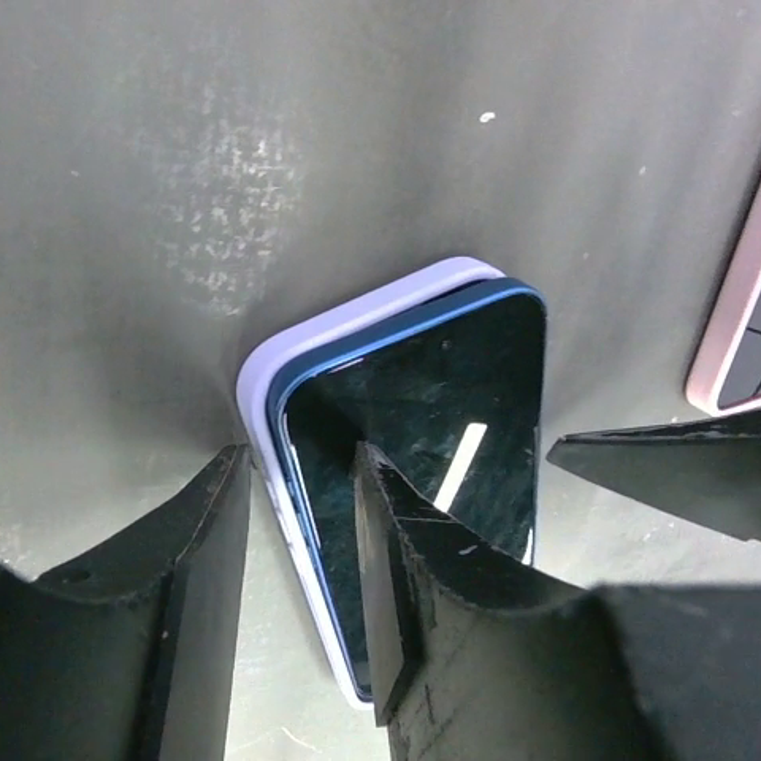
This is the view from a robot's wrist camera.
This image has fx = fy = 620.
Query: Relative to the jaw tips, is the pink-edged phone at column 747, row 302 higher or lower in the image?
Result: higher
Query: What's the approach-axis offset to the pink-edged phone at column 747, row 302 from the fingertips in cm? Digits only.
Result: 7.7
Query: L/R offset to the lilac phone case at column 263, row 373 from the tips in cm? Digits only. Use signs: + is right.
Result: -0.8
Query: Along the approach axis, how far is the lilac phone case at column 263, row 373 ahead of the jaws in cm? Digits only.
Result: 0.8
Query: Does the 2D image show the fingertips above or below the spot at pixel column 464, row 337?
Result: below
